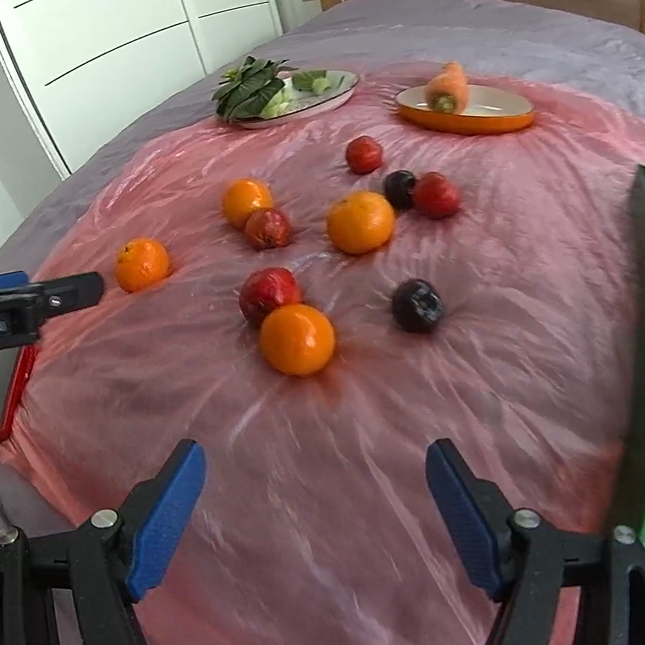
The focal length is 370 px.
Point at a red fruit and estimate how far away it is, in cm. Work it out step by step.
Pixel: (269, 293)
Edges: (240, 310), (294, 277)
Size in the image = sqrt((294 - 240)^2 + (310 - 277)^2) = 63 px
Real size: about 3.6 cm
Depth = focal length * real size / size in the image = 370 * 3.6 / 63 = 21.1 cm
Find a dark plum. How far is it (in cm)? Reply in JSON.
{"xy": [417, 305], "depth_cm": 17.9}
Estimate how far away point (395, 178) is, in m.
0.248
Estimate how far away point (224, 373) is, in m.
0.192
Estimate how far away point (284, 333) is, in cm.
18.1
